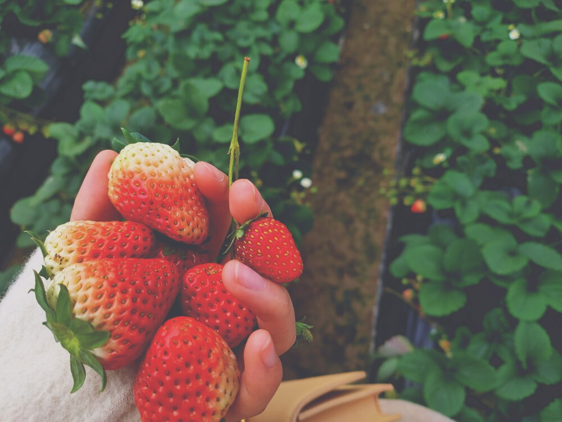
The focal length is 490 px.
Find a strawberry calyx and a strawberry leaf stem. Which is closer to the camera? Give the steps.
Strawberry calyx: at (72, 334), depth ≈ 15.7 cm
Strawberry leaf stem: at (235, 131), depth ≈ 18.0 cm
Compare the depths: 15.7 < 18.0
Answer: strawberry calyx
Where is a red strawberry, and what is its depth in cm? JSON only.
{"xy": [108, 310], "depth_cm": 16.1}
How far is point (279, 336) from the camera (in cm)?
18.1
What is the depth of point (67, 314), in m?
0.15
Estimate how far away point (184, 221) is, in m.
0.19
